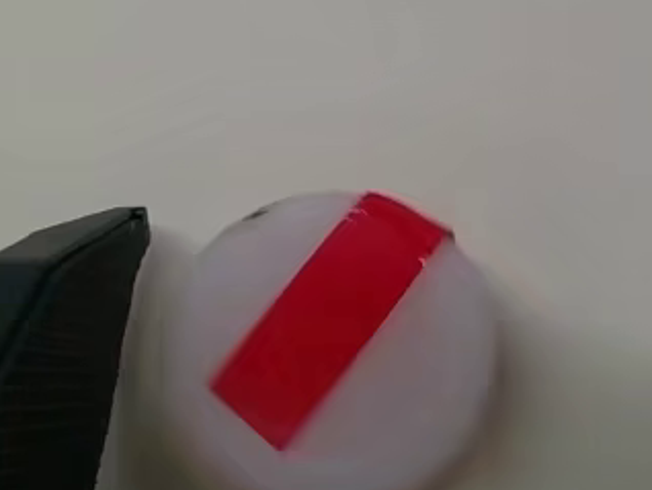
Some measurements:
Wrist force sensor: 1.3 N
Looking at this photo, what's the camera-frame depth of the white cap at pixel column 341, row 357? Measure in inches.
Approximately 3.3 inches.
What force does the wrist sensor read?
The wrist sensor reads 1.3 N.
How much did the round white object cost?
Can't tell from the photo.
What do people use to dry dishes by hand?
A tea towel.
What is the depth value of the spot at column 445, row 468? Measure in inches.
Approximately 3.5 inches.
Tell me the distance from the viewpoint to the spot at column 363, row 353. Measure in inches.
Approximately 3.4 inches.
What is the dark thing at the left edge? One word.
Gripper
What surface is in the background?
It is a plain, pale off-white or greyish surface.
